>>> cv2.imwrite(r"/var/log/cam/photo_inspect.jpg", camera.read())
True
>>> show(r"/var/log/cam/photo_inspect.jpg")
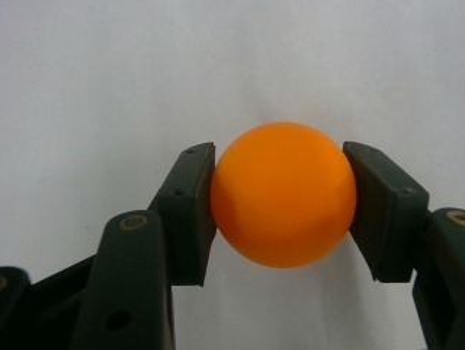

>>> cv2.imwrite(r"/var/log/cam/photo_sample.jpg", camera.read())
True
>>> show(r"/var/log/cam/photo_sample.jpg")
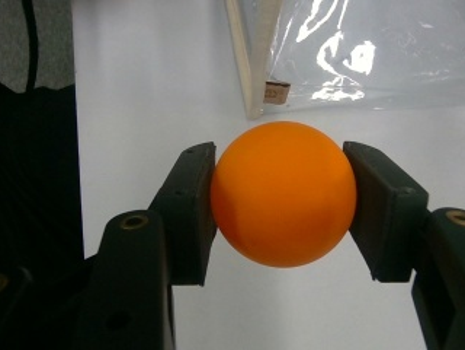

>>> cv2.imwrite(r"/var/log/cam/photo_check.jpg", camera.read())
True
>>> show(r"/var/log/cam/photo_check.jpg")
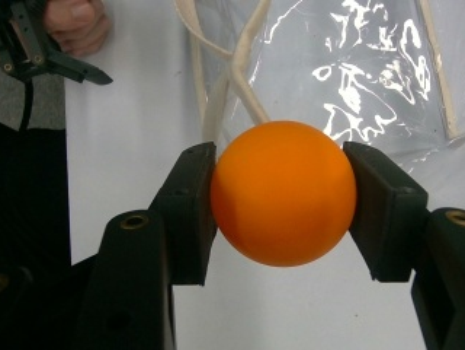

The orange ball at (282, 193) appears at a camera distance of 3.3 inches.
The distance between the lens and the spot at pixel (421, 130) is 11.9 inches.
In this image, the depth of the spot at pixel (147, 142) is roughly 13.7 inches.
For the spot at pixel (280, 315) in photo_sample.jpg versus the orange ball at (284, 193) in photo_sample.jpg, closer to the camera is the orange ball at (284, 193) in photo_sample.jpg.
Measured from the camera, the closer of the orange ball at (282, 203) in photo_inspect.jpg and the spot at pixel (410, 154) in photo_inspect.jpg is the orange ball at (282, 203) in photo_inspect.jpg.
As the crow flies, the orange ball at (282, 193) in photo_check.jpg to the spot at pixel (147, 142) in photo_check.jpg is 11.3 inches.
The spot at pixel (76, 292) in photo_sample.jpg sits 2.7 inches from the camera.
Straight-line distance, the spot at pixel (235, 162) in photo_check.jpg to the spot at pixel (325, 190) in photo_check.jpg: 1.1 inches.
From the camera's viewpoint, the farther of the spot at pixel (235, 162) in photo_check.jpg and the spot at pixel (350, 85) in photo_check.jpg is the spot at pixel (350, 85) in photo_check.jpg.
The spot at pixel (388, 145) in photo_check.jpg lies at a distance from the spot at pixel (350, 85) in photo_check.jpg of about 2.9 inches.
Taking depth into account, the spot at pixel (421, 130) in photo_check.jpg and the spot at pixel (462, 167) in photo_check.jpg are 2.1 inches apart.
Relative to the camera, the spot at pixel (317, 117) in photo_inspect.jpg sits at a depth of 4.9 inches.
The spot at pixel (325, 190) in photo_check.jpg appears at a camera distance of 3.3 inches.
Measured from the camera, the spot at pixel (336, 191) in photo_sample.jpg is 3.3 inches away.
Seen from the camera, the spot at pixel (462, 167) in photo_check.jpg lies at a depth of 11.5 inches.
